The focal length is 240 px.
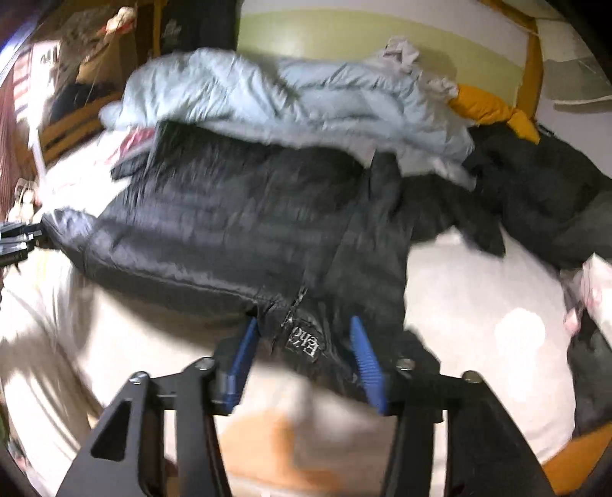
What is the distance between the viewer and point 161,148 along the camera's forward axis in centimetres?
40.1

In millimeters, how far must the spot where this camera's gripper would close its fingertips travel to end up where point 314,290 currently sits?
127

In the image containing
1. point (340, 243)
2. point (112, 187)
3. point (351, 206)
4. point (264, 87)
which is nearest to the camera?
point (340, 243)

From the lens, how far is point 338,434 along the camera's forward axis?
176 millimetres

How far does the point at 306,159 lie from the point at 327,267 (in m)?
0.254

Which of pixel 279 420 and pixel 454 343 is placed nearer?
pixel 279 420

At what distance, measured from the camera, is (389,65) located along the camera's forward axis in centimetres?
64.7

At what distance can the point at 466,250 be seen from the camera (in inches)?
13.17

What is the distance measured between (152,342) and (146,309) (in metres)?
0.047

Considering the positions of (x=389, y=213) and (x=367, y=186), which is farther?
(x=367, y=186)

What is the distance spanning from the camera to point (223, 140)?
18.63 inches

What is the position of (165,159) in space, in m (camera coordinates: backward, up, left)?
(-0.407, 0.209, 0.300)

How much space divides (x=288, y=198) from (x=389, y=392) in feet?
1.158

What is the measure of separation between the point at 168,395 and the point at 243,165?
462 millimetres

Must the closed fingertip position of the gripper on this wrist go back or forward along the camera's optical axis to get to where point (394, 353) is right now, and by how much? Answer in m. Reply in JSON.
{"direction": "back", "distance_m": 0.049}

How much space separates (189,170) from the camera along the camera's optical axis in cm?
41.6

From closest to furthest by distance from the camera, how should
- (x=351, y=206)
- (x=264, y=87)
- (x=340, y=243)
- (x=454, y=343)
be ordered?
1. (x=454, y=343)
2. (x=340, y=243)
3. (x=351, y=206)
4. (x=264, y=87)

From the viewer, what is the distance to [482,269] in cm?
30.4

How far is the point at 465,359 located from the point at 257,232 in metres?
0.316

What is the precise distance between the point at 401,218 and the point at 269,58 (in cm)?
91.7

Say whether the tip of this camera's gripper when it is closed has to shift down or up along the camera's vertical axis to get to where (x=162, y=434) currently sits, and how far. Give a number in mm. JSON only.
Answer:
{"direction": "down", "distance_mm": 24}

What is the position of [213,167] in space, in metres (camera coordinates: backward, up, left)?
(-0.441, 0.189, 0.194)

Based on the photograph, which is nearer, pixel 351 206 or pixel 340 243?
pixel 340 243

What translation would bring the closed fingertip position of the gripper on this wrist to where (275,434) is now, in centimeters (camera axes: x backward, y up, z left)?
(-4.5, -13.0, 3.0)

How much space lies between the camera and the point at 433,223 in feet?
1.158

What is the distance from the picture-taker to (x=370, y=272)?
0.286 m

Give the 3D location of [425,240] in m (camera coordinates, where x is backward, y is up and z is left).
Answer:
(-0.340, 0.027, -0.193)
